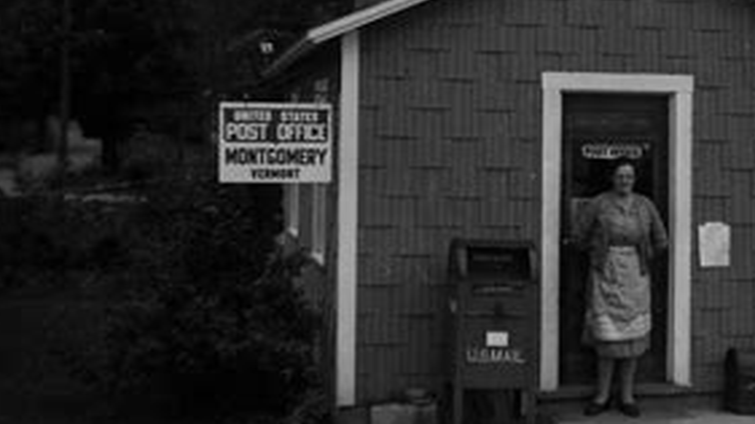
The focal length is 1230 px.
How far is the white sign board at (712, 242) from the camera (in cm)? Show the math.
Opposite edges: (713, 220), (713, 268)
Real size ≈ 35.6 cm
Size in pixels = 268 - 220 = 48 px
Distance from the camera = focal length × real size / size in pixels = 1230 × 35.6 / 48 = 912.2 cm
